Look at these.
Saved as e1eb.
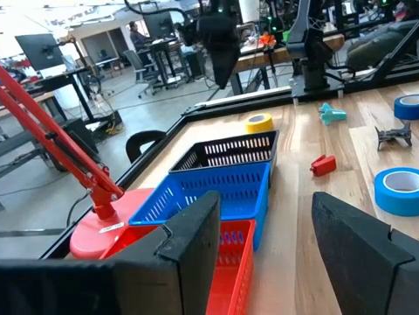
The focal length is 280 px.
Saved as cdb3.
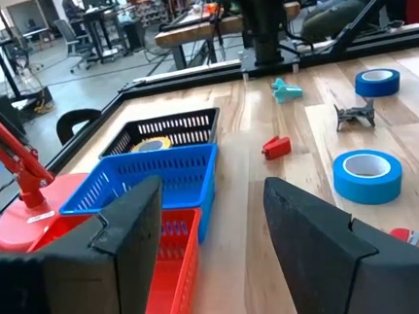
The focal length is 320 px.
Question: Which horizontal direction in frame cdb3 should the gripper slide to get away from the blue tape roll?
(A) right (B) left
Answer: (B)

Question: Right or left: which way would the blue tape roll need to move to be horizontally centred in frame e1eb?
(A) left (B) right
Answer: (A)

